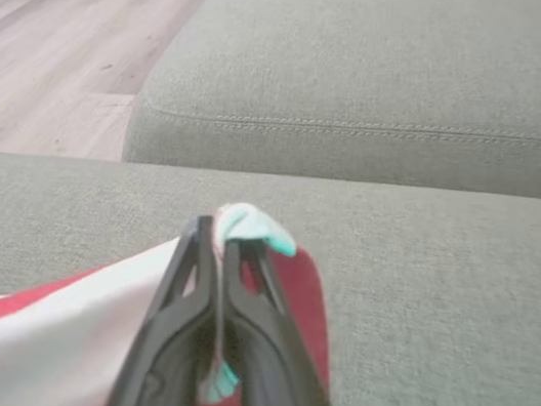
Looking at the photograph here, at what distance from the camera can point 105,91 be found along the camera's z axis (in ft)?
3.98

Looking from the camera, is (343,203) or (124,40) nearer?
(343,203)

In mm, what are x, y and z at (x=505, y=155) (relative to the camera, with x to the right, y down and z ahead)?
(183, -38, 416)

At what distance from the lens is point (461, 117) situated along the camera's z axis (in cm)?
42.5

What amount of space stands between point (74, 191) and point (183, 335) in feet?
0.86

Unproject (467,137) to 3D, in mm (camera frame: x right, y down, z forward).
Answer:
(156, -52, 420)

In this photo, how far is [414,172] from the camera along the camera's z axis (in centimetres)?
42.7

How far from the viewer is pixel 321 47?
490 mm

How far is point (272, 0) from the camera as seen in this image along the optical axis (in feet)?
1.93

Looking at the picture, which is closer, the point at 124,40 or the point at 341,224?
the point at 341,224

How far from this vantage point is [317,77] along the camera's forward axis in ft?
1.51

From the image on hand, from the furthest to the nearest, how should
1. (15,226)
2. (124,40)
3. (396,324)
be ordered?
(124,40)
(15,226)
(396,324)

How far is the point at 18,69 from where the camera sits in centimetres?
133.3

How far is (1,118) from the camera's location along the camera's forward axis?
1129 millimetres

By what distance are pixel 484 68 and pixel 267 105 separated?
0.617 feet

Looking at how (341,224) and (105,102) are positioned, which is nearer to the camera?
(341,224)

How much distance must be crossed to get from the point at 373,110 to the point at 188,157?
6.61 inches

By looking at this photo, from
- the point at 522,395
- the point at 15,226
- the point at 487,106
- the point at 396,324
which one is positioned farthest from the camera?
the point at 487,106

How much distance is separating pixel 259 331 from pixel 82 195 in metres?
0.26

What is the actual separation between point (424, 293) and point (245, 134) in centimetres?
25.3

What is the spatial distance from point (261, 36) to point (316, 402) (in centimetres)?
49.5

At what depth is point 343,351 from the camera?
0.21 meters

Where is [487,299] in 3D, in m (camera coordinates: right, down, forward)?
(0.094, 0.042, 0.233)
